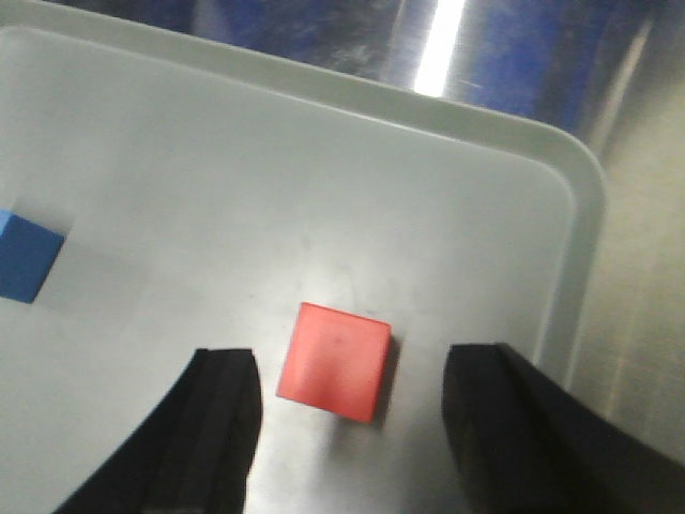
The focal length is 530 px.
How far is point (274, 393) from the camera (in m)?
0.229
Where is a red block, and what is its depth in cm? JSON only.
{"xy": [334, 361], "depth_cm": 19.4}
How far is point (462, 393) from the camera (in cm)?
11.8
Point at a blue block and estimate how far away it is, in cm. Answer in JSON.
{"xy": [27, 258], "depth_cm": 24.2}
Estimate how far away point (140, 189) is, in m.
0.274
